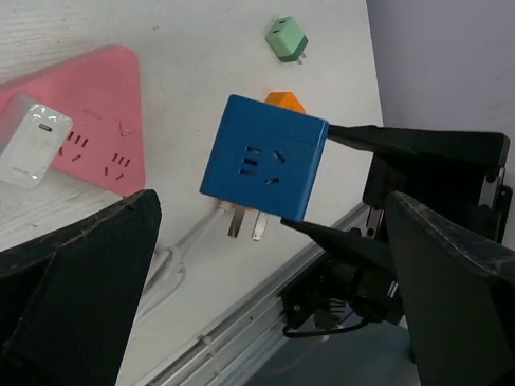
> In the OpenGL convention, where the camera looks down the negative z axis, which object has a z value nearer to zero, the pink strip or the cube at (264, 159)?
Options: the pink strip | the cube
the cube
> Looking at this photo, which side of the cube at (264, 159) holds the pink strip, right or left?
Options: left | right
left
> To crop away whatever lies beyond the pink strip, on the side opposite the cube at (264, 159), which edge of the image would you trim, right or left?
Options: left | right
left
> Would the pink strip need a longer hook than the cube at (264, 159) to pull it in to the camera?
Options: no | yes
yes
